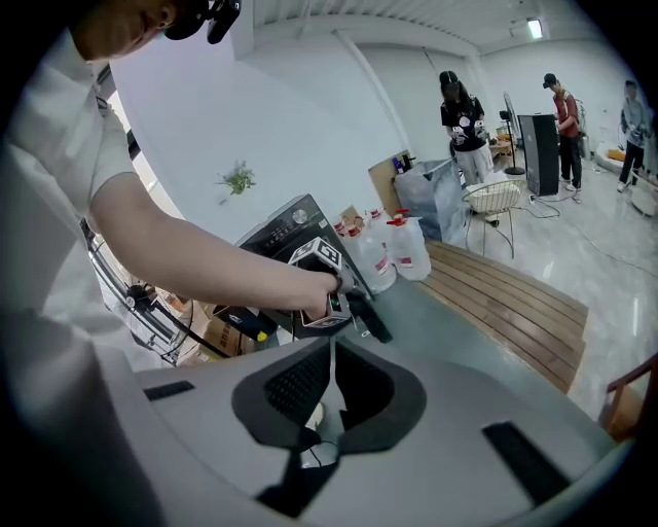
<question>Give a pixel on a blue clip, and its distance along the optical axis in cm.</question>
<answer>I'd need a view that shows the blue clip, and this one doesn't.</answer>
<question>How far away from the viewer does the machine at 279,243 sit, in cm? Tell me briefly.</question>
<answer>70.5 cm.</answer>
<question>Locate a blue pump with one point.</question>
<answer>I can't spot any blue pump.</answer>
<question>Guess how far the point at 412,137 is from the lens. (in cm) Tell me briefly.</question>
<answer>Around 166.4 cm.</answer>
